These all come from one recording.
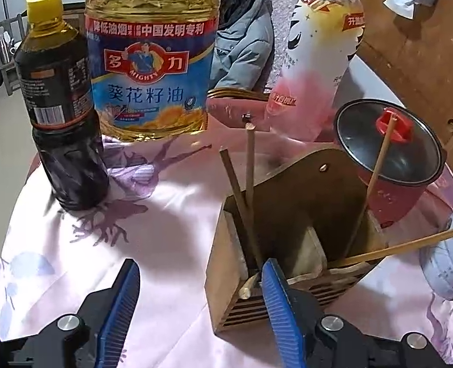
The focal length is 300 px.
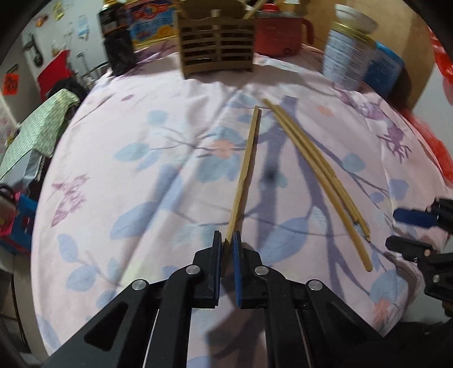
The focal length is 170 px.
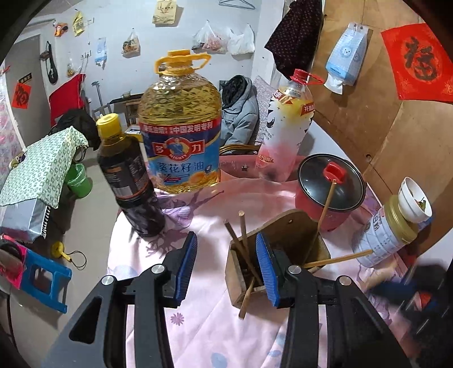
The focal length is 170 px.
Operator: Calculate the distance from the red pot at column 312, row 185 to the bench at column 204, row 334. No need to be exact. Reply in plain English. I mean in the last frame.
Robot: Roughly 14 inches in a straight line.
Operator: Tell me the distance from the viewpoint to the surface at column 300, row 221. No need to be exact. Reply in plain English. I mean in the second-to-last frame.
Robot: Approximately 6 inches.
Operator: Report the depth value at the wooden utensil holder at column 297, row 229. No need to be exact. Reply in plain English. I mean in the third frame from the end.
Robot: I'd estimate 10 inches.
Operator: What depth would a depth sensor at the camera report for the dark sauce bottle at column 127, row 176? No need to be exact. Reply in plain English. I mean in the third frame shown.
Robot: It's roughly 9 inches from the lens.
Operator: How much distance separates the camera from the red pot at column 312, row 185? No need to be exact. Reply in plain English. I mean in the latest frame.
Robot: Maybe 13 inches.
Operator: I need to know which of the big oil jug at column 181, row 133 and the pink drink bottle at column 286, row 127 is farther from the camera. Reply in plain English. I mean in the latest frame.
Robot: It's the pink drink bottle.
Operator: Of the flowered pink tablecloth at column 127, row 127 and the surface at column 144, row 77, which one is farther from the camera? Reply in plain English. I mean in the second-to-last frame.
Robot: Probably the surface at column 144, row 77.
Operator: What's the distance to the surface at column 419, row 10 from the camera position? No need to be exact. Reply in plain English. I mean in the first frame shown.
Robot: Roughly 25 inches from the viewpoint.
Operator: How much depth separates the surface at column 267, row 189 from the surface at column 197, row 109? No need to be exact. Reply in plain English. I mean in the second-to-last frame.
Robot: Something like 2 inches.
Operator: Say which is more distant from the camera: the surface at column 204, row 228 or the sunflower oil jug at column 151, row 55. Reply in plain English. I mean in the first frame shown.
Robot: The surface at column 204, row 228 is further.
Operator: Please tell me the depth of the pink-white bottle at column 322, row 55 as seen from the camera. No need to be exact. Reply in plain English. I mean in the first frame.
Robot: 14 inches.
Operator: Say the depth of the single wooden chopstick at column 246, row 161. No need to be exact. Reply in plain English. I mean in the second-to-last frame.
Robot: Approximately 7 inches.
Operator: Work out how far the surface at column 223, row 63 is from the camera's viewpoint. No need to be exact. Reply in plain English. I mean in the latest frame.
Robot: 69 inches or so.
